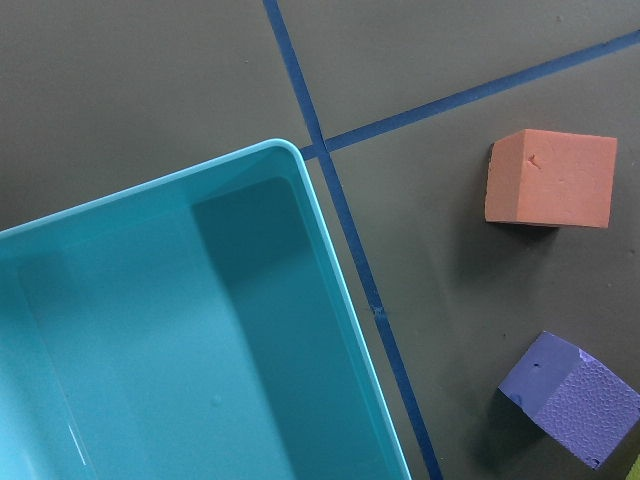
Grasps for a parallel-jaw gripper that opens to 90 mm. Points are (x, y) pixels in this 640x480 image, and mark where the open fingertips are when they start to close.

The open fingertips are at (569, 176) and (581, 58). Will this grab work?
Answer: No

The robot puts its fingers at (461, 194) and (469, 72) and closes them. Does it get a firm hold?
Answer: No

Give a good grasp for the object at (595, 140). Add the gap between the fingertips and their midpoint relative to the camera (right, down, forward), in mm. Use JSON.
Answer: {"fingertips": [[531, 240], [554, 124]], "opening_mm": 84, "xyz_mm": [160, -43, 334]}

